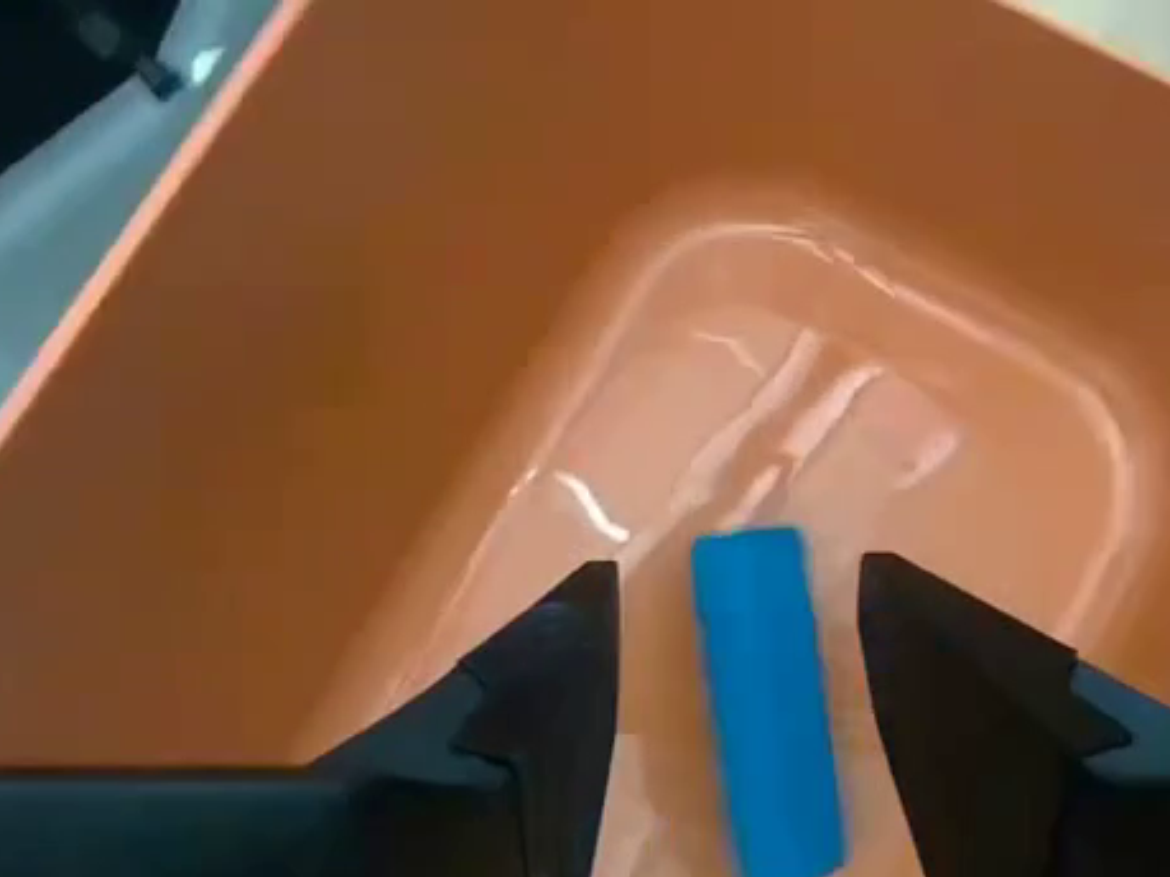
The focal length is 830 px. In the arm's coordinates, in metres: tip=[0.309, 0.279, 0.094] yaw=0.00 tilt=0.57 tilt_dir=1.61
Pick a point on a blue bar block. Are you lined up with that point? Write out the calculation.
Blue bar block: pixel (755, 608)
Where the gripper would land: (716, 623)
Gap right in the picture ≈ 0.008 m
Gap up in the picture ≈ 0.003 m
Picture right, in the arm's axes = (cos(yaw), sin(yaw)) = (cos(0.00), sin(0.00)) = (1.000, 0.000)
Picture up, in the arm's axes = (-sin(yaw), cos(yaw)) = (0.000, 1.000)
Move = gap right × picture right + gap up × picture up = 0.008 × (1.000, 0.000) + 0.003 × (0.000, 1.000) = (0.008, 0.003) m
New position = tip + move = (0.309, 0.279) + (0.008, 0.003) = (0.317, 0.282) m
Distance to move = √(0.008² + 0.003²) = 0.009 m
Lined up (within 0.02 m)? 0.009 < 0.02, so yes
